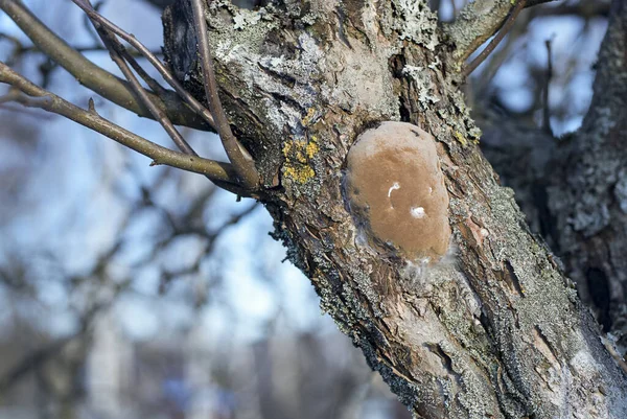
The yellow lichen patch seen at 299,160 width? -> The yellow lichen patch seen at 299,160 has a width of 0.5 inches.
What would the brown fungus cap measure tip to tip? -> In the real world, the longest dimension of the brown fungus cap is about 2.7 inches.
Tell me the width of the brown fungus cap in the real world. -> The width of the brown fungus cap is 1.9 inches.
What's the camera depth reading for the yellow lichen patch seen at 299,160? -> The camera is separated from the yellow lichen patch seen at 299,160 by 15.5 inches.
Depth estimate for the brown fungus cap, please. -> Along the camera's viewing axis, the brown fungus cap is 15.2 inches out.
